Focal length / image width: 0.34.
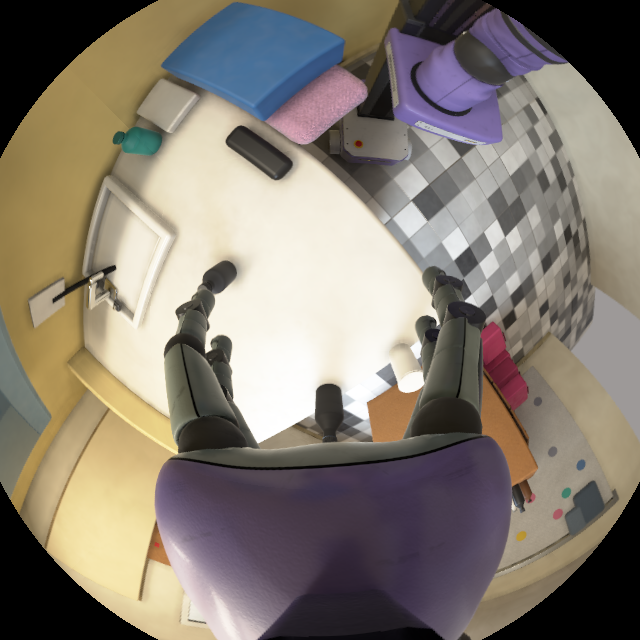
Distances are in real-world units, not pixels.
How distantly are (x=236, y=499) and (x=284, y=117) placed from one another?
0.48 m

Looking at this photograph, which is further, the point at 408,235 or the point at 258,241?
the point at 408,235

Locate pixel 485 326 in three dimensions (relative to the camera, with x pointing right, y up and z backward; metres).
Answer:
(1.527, -0.060, -1.587)

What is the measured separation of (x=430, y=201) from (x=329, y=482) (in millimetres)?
1521

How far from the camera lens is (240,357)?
642 millimetres

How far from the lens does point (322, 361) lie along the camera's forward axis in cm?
64.4

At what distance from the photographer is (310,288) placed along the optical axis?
0.53 metres

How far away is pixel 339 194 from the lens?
1.357ft

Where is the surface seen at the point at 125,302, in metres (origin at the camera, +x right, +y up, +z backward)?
(-0.674, 0.061, -0.533)

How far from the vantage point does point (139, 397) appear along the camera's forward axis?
2.666 feet

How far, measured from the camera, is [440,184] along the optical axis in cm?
105.2

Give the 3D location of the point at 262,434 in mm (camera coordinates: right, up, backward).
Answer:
(-266, -531, -881)

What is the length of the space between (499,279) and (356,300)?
1.66m

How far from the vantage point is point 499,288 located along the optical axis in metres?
1.40

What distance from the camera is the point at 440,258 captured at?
1.31 metres

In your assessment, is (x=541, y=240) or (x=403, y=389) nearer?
(x=403, y=389)

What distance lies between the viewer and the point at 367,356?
0.63 meters

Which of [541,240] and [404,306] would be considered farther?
[541,240]

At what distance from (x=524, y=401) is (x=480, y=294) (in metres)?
1.34

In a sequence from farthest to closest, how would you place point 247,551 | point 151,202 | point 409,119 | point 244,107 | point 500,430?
point 500,430, point 151,202, point 409,119, point 244,107, point 247,551

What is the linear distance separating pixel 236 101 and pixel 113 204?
0.50m

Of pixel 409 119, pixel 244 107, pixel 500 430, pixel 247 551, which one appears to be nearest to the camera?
pixel 247 551

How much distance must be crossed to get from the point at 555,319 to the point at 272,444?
3645mm
